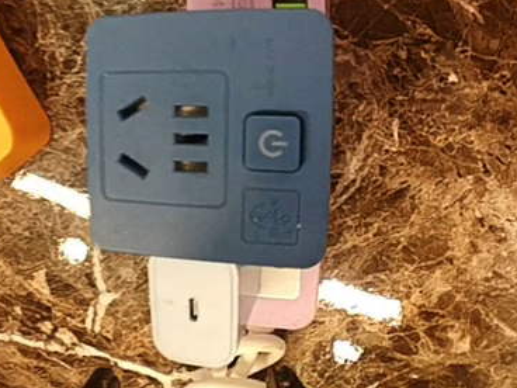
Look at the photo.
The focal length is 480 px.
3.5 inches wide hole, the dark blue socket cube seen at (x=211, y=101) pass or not Yes
